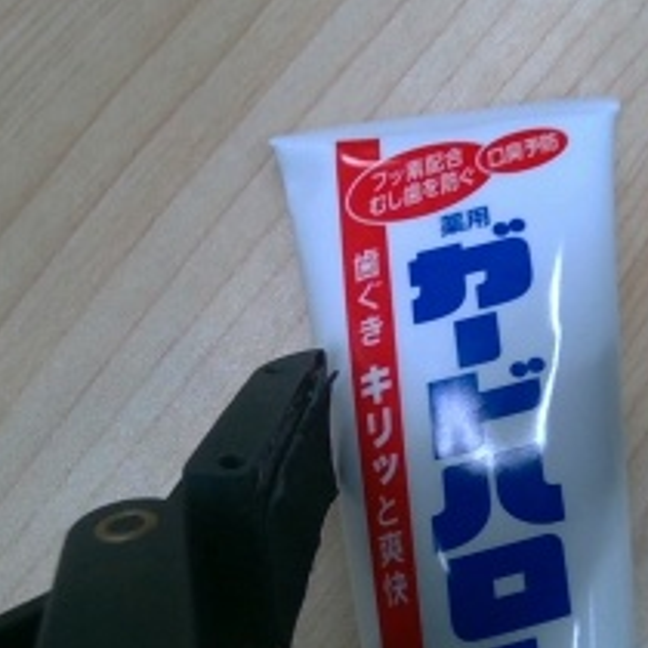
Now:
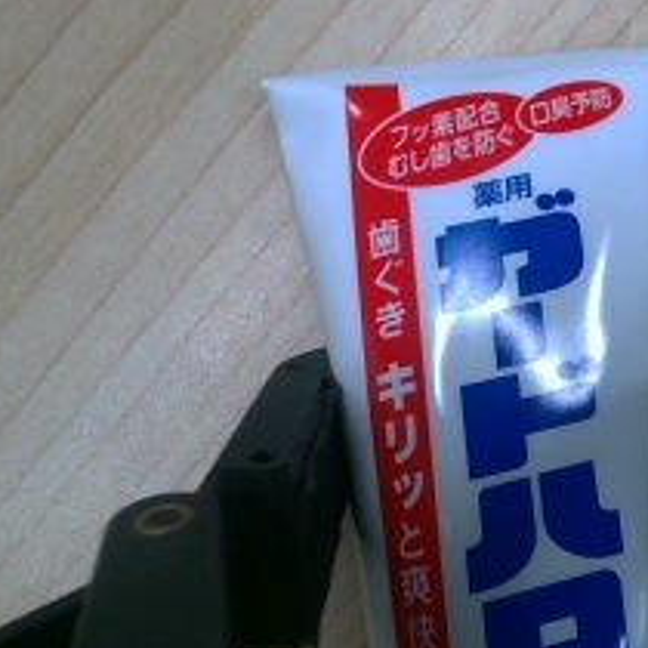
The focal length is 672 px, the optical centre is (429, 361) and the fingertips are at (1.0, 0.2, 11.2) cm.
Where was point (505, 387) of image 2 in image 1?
[465, 383]
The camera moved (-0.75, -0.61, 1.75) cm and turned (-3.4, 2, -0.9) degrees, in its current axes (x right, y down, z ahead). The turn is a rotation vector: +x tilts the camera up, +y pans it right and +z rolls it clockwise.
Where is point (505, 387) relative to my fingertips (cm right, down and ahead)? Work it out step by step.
In image 1: (465, 383)
Lens distortion: small
Corrected for the turn = (465, 383) rotated by (3.4, -2, 0.9) degrees = (441, 343)
Shift in x = 441 - 505 = -64 px
Pixels from centre = 441 - 429 = 12 px
Depth = (focal length * move right - pixels from centre * move ahead) / shift = (672 * (-0.75) - 12 * 1.75) / (-64) = (-504 - 21) / (-64) = -525 / (-64) = 8.2 cm
Right of the camera = (x - centre x) * depth / focal length = (505 - 429) * 8.2 / 672 = 0.9 cm
Down from the camera = (y - centre y) * depth / focal length = (387 - 361) * 8.2 / 672 = 0.3 cm
Offset = (right, down, depth) - fingertips = (0.9, 0.3, 8.2) - (1.0, 0.2, 11.2) = (-0.1, 0.1, -3.0) cm
Would the fingertips close on that exact spot? maybe
